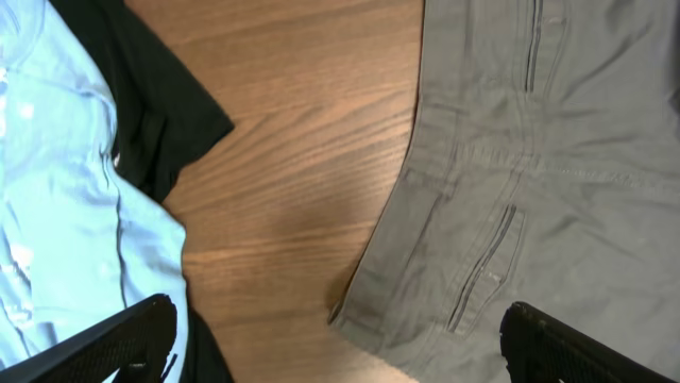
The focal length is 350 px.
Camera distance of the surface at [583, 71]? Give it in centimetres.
31.9
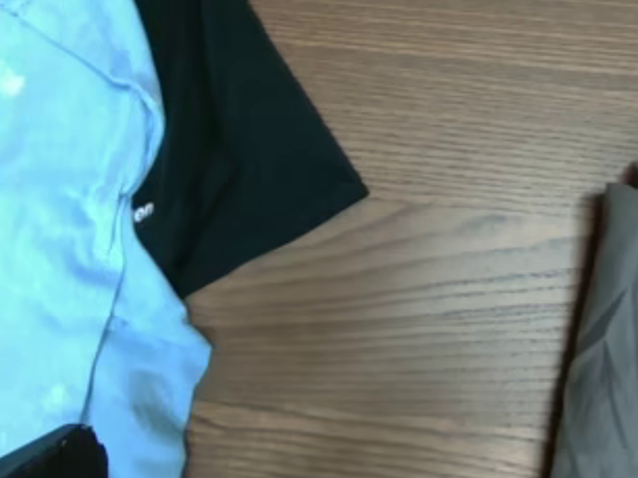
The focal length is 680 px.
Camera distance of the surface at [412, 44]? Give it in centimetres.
40.1
